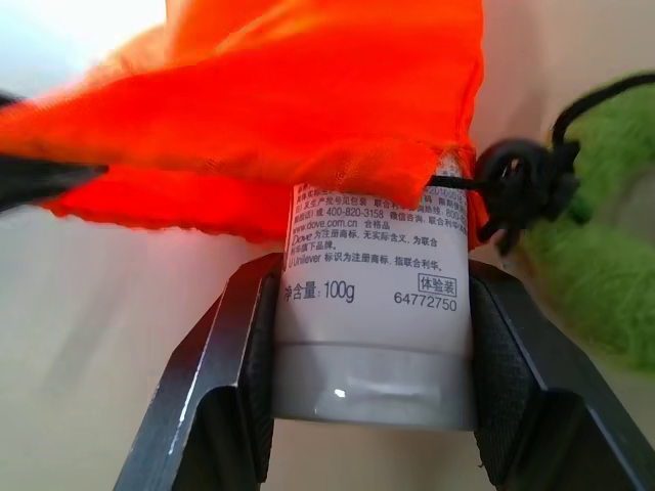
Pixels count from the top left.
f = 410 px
The white tube measures 36 mm across.
